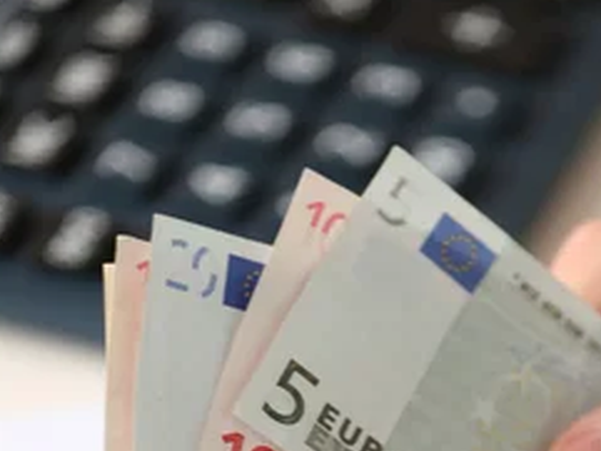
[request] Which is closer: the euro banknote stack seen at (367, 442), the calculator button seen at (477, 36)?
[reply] The closer one is the euro banknote stack.
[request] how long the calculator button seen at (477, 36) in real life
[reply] About 0.037 meters.
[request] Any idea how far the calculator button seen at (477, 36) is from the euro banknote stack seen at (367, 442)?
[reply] Close to 0.173 meters.
